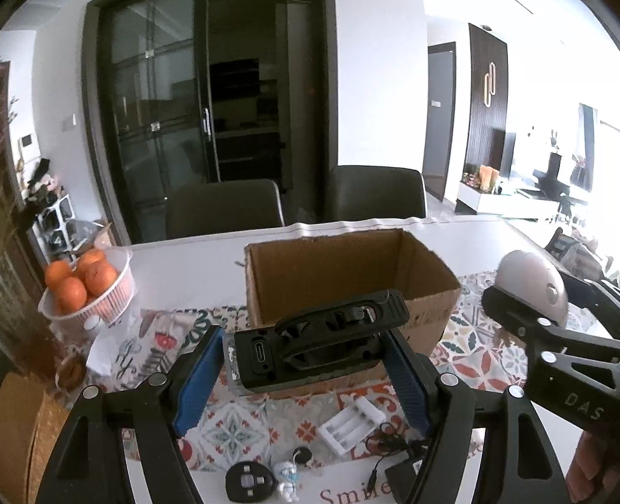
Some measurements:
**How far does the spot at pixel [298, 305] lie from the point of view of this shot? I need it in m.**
0.38 metres

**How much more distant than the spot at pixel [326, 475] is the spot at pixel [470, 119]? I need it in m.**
1.87 metres

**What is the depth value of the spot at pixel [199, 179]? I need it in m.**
1.47 metres

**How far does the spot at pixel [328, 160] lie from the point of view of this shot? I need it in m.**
1.44 metres

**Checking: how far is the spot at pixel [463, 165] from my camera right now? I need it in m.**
2.40 metres

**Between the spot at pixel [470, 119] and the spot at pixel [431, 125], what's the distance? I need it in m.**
1.15 metres

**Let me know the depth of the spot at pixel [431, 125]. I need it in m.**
3.13 metres

